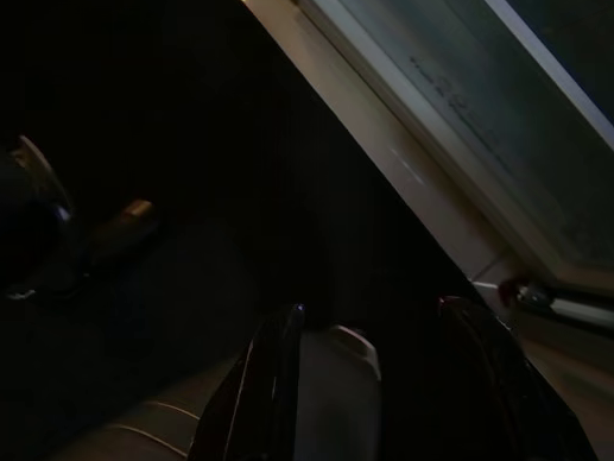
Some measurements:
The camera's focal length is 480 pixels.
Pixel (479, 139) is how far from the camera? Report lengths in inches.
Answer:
25.3
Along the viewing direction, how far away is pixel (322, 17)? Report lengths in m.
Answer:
0.680
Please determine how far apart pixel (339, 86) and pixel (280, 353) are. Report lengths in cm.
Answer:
66.6
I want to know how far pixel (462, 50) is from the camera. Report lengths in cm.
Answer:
55.9
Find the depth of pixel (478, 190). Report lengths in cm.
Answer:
68.1
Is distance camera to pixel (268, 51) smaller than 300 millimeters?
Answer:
No.
